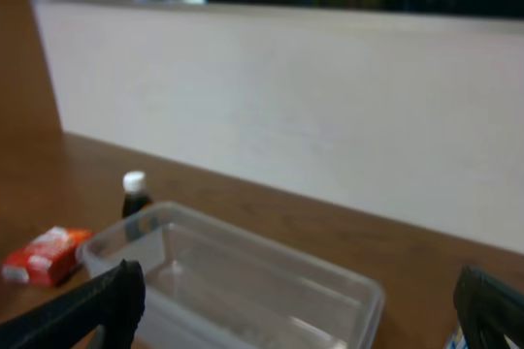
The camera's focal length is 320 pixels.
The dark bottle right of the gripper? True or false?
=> false
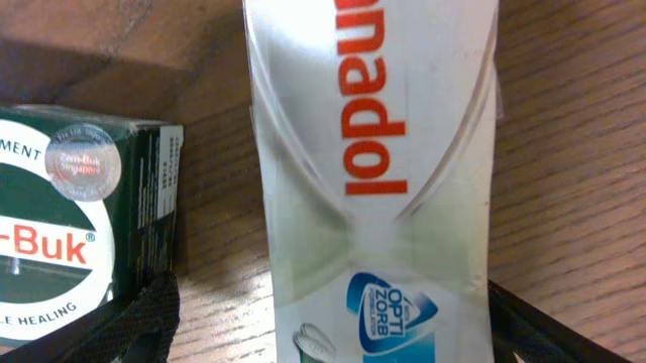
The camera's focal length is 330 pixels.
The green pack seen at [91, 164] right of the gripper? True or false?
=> false
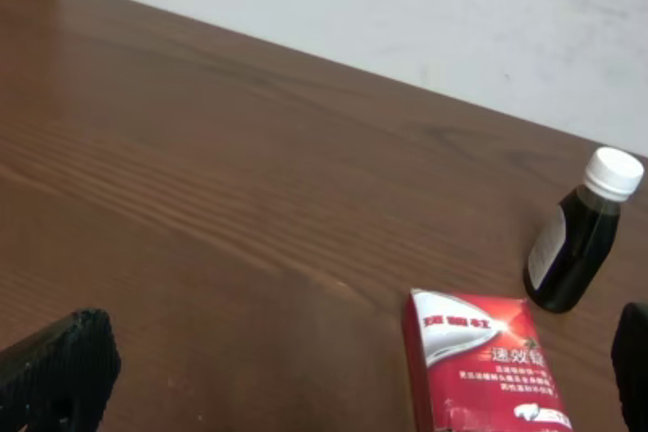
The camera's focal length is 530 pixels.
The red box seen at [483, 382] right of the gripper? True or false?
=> true
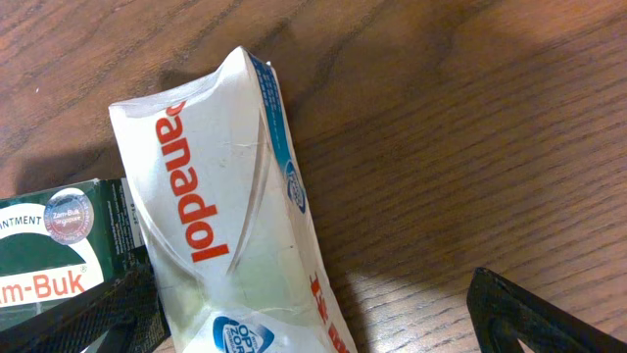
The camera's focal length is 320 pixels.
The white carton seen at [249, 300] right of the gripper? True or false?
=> false
